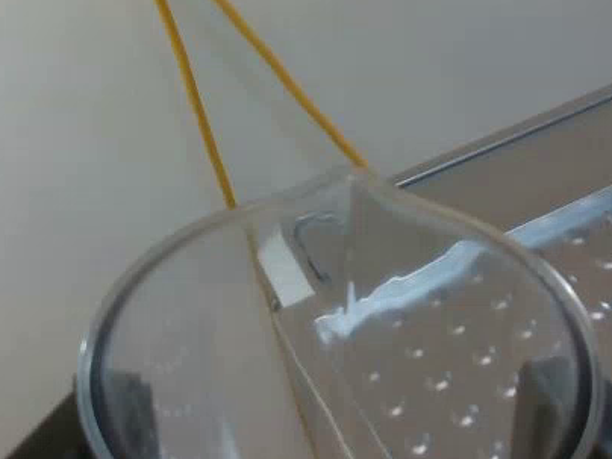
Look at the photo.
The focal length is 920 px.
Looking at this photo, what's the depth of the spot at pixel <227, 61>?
40.0 in

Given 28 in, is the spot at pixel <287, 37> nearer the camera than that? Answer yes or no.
no

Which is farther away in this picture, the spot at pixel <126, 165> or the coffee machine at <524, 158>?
the spot at pixel <126, 165>

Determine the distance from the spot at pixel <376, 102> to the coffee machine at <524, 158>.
28.8 in

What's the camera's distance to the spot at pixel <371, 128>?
43.8 in

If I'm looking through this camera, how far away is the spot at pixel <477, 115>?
45.6 in

